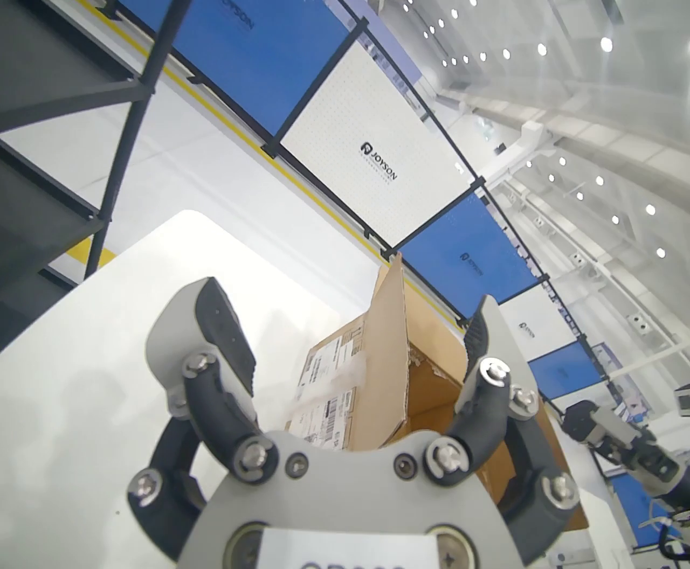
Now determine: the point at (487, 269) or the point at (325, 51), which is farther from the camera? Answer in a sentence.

Of the point at (487, 269) and the point at (325, 51), the camera is farther from the point at (487, 269).

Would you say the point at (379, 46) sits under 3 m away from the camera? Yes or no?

Yes

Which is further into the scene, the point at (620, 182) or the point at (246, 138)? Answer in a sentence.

Of the point at (620, 182) and the point at (246, 138), the one sitting further away is the point at (620, 182).

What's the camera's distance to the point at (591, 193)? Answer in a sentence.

The z-distance from the camera to the point at (591, 193) is 4.73 m.

